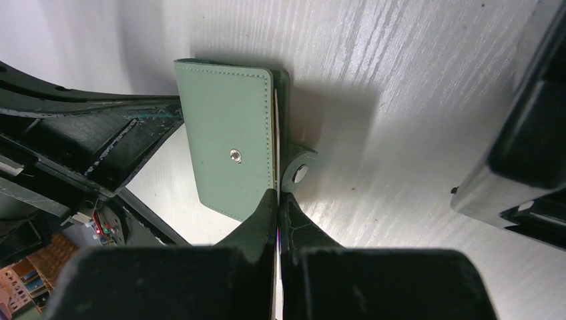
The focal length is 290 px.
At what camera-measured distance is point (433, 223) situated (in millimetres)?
135

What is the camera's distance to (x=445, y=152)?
0.120 meters

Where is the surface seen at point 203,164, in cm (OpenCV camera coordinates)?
(-5.2, 0.2, 19.4)

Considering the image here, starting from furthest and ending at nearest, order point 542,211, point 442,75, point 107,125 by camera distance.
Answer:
point 107,125, point 442,75, point 542,211

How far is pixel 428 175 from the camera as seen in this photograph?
128 millimetres

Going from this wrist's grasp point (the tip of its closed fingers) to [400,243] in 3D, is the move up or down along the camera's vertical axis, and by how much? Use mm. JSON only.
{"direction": "down", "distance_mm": 26}

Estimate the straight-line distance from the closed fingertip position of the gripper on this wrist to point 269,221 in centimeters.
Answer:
5.2

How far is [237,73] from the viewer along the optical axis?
0.145 meters

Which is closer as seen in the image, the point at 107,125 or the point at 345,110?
the point at 345,110

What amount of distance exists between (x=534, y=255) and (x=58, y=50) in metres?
0.422

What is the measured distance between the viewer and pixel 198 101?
171 millimetres

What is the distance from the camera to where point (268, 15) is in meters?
0.143

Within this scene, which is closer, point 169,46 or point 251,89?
point 251,89

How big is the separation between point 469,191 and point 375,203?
3.47 inches

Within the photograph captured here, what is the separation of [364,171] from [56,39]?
1.125 feet

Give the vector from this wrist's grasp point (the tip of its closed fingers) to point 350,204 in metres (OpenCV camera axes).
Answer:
(0.040, 0.007, 0.010)

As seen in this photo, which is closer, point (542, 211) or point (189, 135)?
point (542, 211)

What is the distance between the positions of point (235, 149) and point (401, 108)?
0.298ft

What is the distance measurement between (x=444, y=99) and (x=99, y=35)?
0.270 meters

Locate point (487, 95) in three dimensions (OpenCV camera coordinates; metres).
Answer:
(0.075, -0.024, 0.104)

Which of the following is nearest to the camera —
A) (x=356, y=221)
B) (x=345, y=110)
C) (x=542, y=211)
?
(x=542, y=211)

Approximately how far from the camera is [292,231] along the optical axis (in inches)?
3.45

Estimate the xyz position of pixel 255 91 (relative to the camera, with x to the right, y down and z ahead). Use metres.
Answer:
(-0.013, -0.035, 0.143)

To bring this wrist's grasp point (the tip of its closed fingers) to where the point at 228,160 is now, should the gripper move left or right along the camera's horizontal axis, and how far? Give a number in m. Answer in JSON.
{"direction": "left", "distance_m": 0.031}

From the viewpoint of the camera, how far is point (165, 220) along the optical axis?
1.046 ft

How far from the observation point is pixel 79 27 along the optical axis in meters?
0.261
